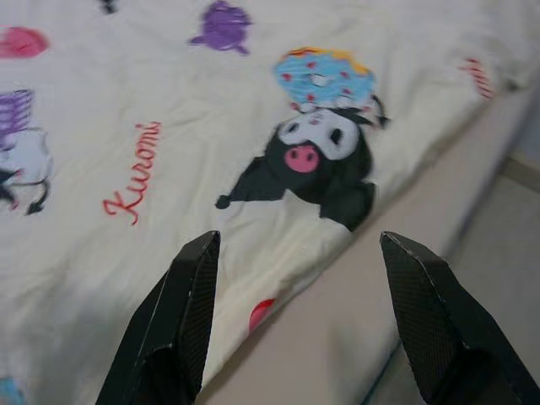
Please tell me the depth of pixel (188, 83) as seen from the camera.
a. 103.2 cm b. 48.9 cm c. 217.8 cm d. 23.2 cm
b
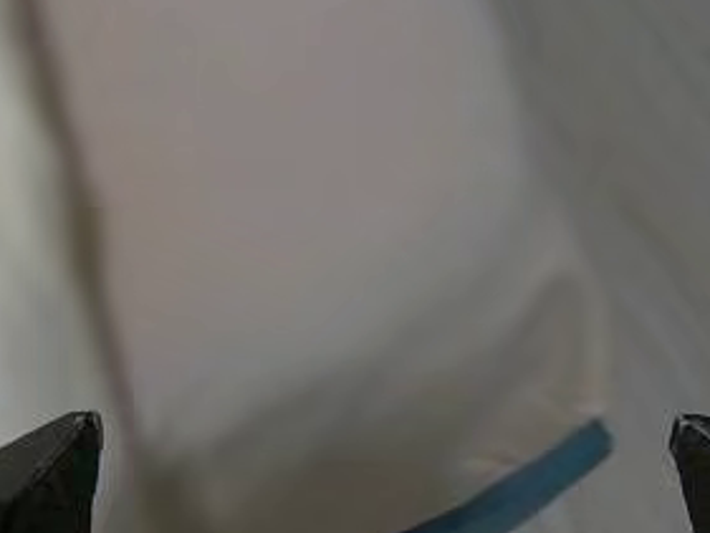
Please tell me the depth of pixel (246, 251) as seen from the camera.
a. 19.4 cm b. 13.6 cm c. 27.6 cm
a
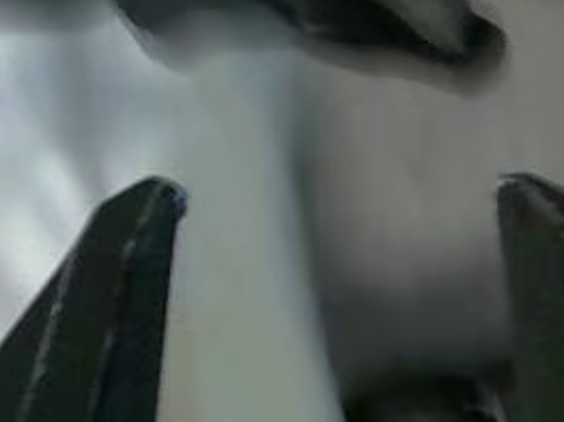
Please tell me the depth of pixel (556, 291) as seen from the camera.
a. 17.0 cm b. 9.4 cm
b
